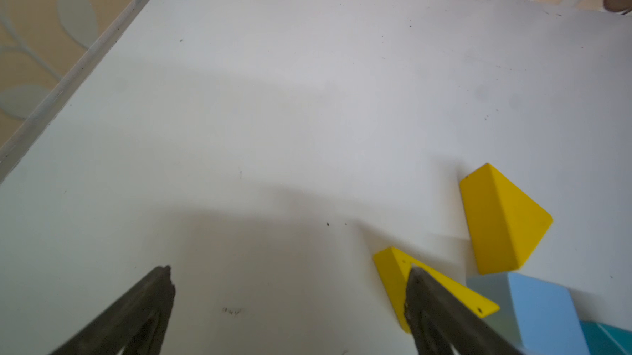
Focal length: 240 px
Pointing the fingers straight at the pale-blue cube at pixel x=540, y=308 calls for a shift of 0.119 metres right and 0.028 metres down.
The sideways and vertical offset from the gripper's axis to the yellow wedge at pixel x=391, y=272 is 0.055 metres right and 0.028 metres down.
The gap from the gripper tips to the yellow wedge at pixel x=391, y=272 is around 0.066 metres.
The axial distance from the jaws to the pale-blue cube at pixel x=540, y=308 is 0.005 metres.
